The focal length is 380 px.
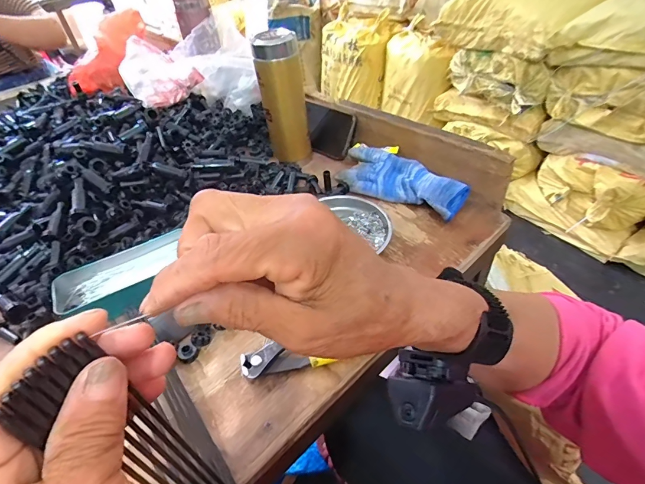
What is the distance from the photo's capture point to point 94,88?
795mm

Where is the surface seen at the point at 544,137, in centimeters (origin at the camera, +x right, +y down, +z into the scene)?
(92.0, -43.3, 156.7)

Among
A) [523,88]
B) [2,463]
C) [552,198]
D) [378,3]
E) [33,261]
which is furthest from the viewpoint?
[378,3]

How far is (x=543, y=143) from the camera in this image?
1.587 metres

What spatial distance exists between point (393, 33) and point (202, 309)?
189.3 cm

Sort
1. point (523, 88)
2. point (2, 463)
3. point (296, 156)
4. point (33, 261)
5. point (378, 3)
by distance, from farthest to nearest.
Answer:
point (378, 3) → point (523, 88) → point (296, 156) → point (33, 261) → point (2, 463)

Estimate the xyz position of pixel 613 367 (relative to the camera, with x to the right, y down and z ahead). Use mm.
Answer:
(195, 84, 253)

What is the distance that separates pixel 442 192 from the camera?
1.673ft

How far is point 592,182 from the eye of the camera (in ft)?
4.920

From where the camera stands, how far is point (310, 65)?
90.44 inches

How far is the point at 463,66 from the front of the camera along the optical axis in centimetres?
151.3

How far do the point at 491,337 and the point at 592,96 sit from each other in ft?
5.235

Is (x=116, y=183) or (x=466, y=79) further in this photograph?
(x=466, y=79)

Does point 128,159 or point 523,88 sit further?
point 523,88

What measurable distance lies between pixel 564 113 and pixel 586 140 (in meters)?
0.142

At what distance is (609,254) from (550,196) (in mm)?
322

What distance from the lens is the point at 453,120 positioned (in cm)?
178.2

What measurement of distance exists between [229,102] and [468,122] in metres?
1.389

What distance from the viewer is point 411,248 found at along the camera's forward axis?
0.472 metres

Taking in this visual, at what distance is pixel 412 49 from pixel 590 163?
2.805ft

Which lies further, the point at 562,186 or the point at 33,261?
the point at 562,186

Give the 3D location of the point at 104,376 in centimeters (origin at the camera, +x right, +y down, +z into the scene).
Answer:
(-8.2, 5.1, 14.3)

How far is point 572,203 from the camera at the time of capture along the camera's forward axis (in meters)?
1.571
